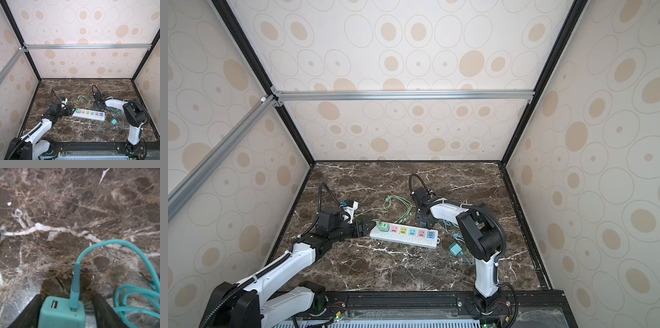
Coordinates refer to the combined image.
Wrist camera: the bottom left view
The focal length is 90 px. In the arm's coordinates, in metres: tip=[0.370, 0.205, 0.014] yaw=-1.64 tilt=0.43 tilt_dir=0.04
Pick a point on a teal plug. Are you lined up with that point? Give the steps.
Teal plug: at (59, 313)
Spot straight below the gripper: (68, 298)
Offset right in the image ≈ -0.006 m
Offset up in the image ≈ 0.002 m
Image right, in the arm's axes = (cos(yaw), sin(yaw)) = (cos(-1.64), sin(-1.64)) = (-0.069, -0.998)
Image up, in the arm's axes = (-sin(yaw), cos(yaw)) = (0.998, -0.069)
Move = offset right * image right + offset up * image up = -0.006 * (-0.069, -0.998) + 0.002 * (0.998, -0.069) = (0.002, 0.006) m
Target = tip + move = (0.370, 0.205) + (0.002, 0.006) = (0.372, 0.211) m
Length of the move = sqrt(0.002^2 + 0.006^2) = 0.006 m
Lined up (within 0.02 m)? 0.006 < 0.02, so yes
